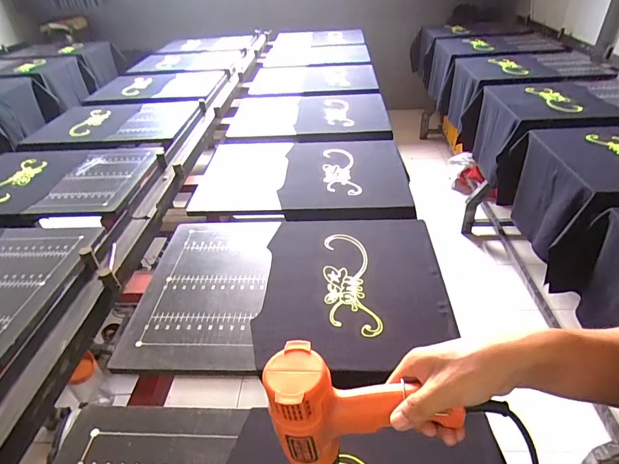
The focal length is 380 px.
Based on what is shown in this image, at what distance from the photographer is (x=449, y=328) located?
67.4cm

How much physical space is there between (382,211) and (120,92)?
6.212 feet

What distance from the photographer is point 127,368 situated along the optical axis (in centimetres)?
65.6

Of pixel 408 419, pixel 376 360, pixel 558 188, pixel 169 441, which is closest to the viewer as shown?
pixel 408 419

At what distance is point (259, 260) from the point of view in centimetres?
83.8

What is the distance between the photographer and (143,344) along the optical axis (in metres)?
0.690

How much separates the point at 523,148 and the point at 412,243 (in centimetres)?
84.4

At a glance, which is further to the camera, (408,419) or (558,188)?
(558,188)

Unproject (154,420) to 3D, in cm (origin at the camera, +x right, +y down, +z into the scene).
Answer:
(-22.9, 27.9, 57.0)

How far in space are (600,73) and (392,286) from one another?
6.344ft

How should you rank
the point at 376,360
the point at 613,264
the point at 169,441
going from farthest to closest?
the point at 613,264 > the point at 376,360 > the point at 169,441

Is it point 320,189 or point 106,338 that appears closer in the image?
point 320,189

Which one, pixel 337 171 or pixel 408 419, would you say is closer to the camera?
pixel 408 419

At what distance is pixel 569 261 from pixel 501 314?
113.2 cm

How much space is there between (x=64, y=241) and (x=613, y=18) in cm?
283.3

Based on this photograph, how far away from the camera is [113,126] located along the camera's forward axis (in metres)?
1.692

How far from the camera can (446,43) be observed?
7.623 ft

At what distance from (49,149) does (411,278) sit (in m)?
1.481

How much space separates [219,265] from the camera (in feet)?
2.760

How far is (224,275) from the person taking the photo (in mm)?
822

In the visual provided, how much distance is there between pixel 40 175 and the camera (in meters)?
1.326

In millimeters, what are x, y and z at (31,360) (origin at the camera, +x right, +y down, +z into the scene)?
(-477, 220, 661)

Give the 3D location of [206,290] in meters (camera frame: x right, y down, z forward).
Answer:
(-0.213, 0.121, 0.792)
